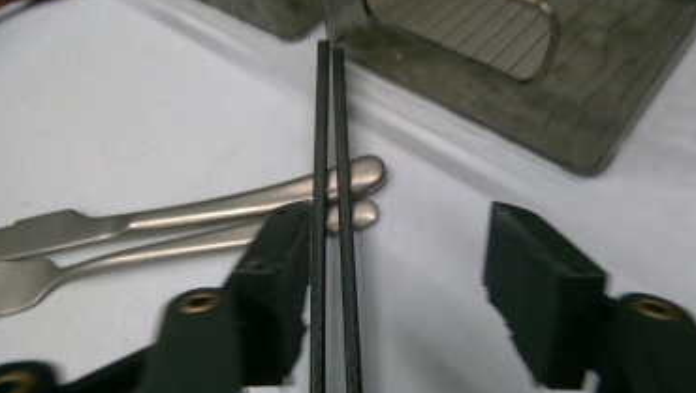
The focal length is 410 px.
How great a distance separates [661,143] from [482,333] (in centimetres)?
11.3

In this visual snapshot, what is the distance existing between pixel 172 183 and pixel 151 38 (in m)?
0.124

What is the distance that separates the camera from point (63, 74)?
24.8cm

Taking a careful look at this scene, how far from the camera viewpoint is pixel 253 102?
210 mm

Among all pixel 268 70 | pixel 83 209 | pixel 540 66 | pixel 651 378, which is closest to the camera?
pixel 651 378

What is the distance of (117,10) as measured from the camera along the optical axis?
284 millimetres

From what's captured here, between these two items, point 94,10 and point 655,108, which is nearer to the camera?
point 655,108

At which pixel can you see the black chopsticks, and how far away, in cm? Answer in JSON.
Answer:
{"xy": [343, 164], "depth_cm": 17.3}

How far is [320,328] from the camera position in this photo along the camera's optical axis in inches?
5.42

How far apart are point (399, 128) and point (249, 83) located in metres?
0.088

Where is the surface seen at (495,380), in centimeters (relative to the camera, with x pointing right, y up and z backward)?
(4.6, -5.7, -12.3)

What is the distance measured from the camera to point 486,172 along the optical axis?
0.168 meters

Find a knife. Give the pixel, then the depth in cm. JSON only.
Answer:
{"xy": [149, 222], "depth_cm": 17.0}

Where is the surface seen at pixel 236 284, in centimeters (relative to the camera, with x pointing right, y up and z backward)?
(-1.9, -1.5, -7.1)

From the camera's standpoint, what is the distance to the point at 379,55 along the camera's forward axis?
0.195m

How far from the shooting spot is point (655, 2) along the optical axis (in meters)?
0.106

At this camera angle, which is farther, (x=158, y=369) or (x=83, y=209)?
(x=83, y=209)

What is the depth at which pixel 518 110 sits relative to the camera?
0.523 ft

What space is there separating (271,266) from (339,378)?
0.074 m
